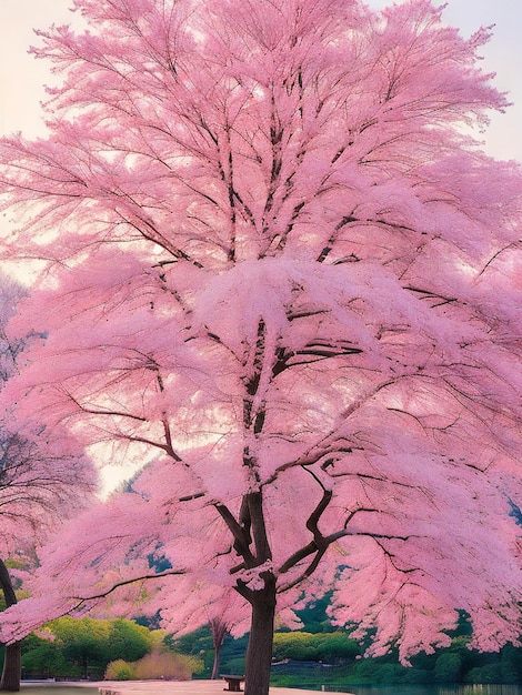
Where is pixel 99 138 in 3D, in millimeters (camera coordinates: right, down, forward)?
(-2130, -2759, 11273)

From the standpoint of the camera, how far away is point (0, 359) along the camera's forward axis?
18.3 meters

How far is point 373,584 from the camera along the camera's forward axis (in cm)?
1447

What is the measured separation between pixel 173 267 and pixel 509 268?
4925 millimetres

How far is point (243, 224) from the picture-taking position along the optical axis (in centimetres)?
1138

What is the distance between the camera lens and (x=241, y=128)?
465 inches

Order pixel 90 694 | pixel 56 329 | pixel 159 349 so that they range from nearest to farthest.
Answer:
1. pixel 159 349
2. pixel 56 329
3. pixel 90 694

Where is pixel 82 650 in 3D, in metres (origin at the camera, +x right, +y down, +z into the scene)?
(-5.36, 9.11, 25.73)

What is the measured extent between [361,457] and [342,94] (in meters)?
4.90

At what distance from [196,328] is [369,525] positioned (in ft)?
14.6

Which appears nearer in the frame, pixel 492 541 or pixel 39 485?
pixel 492 541

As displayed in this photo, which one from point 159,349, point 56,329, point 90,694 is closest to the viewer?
point 159,349

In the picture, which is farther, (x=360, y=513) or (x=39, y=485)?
(x=39, y=485)

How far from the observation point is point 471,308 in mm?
10867

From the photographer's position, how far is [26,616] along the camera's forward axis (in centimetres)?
1062

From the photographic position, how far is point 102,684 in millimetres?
21344

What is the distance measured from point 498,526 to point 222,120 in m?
7.41

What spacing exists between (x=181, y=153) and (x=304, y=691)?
536 inches

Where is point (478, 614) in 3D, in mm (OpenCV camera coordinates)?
(4018, 4943, 15828)

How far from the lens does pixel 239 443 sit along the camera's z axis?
33.2 feet

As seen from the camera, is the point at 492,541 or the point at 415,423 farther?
the point at 415,423

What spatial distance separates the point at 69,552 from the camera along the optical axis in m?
10.3

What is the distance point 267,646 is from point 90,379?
170 inches
